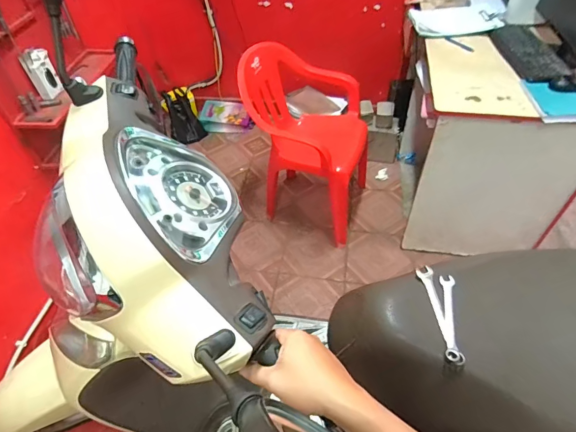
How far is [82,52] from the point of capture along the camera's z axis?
1.733 meters

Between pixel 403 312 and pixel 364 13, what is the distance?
2.053m

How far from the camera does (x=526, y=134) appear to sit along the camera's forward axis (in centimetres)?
127.3

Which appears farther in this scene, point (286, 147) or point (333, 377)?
point (286, 147)

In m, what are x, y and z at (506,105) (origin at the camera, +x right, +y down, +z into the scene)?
(0.704, -0.357, 1.240)

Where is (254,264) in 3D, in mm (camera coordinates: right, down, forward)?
(-157, 229, 1780)

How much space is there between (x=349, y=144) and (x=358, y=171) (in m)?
0.375

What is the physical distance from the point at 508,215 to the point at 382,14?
1340 millimetres

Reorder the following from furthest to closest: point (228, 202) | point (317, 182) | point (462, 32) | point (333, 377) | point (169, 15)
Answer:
point (169, 15) > point (317, 182) > point (462, 32) > point (228, 202) > point (333, 377)

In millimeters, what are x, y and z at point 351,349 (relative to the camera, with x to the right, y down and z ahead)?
(106, 223, 640)

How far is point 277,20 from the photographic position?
2.252 m

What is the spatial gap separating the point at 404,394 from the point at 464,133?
100.7cm

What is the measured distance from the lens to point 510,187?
1449 mm

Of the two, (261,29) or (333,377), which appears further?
(261,29)

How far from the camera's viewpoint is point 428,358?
1.946 ft

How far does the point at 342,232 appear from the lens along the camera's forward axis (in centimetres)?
171.5

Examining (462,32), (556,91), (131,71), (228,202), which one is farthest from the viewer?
(462,32)

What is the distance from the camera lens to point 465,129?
130.6cm

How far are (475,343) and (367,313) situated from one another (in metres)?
0.267

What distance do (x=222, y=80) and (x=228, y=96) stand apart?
0.108m

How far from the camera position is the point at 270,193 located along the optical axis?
180.4cm

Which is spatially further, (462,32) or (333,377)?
(462,32)

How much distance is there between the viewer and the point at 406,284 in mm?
682
